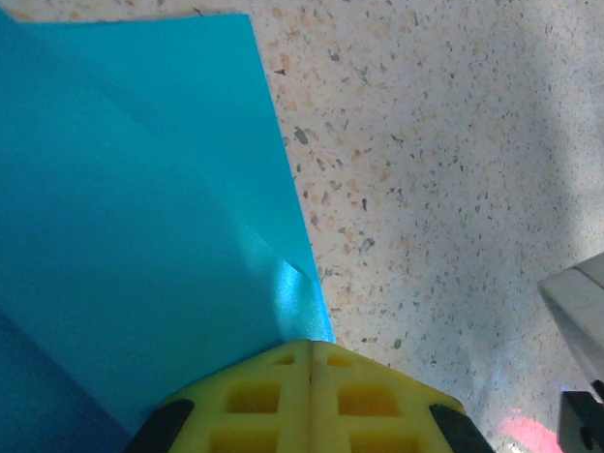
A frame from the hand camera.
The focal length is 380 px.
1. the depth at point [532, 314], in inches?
7.8
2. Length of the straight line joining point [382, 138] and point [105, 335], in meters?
0.091
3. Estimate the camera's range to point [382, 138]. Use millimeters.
117
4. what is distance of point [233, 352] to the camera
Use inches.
3.0
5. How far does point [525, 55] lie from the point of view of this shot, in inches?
7.4
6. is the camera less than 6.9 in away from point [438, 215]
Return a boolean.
True
